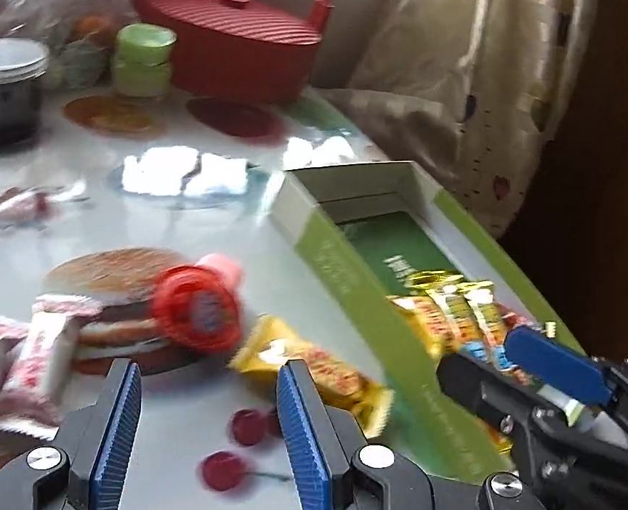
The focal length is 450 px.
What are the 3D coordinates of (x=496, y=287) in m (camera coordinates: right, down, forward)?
(0.151, 0.025, 0.342)

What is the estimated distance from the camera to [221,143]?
0.363 metres

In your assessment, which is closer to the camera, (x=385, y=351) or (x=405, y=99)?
(x=385, y=351)

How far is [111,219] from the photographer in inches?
9.96

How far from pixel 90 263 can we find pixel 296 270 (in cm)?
12.7

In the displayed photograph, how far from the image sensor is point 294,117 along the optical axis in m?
0.454

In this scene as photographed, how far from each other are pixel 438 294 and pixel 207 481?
19.2 centimetres

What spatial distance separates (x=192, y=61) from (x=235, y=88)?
51 mm

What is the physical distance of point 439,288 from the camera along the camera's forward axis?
0.300m

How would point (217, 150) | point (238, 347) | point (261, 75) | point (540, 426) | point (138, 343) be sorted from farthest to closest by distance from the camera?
1. point (261, 75)
2. point (217, 150)
3. point (238, 347)
4. point (138, 343)
5. point (540, 426)

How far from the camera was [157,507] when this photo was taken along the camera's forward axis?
0.153m

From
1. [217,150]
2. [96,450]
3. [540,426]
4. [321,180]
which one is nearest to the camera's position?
[96,450]

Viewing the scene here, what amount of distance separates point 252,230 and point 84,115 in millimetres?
181

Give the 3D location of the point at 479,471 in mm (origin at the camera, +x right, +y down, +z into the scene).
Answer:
(94, 111, 206)

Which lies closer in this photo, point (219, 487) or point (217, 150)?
point (219, 487)

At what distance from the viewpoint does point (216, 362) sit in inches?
8.41

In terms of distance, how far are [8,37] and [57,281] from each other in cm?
24.9

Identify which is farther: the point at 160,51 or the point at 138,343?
the point at 160,51

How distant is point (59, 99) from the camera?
0.327 metres

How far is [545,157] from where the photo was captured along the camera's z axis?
813 millimetres

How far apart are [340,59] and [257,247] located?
23.30 inches

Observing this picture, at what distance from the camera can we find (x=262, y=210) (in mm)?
317

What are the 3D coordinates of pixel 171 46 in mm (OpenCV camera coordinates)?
(-119, -188, 353)
